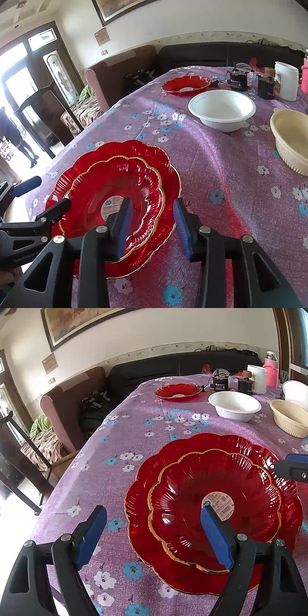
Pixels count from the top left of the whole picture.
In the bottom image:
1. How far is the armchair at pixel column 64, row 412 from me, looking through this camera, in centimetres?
106.9 centimetres.
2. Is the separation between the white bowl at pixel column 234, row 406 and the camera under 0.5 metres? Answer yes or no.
Yes.
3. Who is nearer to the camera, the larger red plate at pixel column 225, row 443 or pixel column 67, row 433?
The larger red plate at pixel column 225, row 443.
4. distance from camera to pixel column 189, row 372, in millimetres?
1279 millimetres.
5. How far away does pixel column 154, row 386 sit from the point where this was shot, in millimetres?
601 millimetres.
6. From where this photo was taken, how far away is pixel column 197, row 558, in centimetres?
11.0 centimetres.
